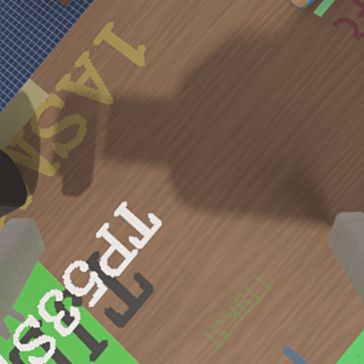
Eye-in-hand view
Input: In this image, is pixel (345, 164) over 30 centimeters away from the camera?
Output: Nope.
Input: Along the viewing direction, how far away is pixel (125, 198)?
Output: 13.8 centimeters.
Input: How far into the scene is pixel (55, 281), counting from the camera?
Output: 13.6 centimeters.
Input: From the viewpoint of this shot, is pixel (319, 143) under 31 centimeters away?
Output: Yep.
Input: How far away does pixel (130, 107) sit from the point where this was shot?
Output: 14.4 centimeters.
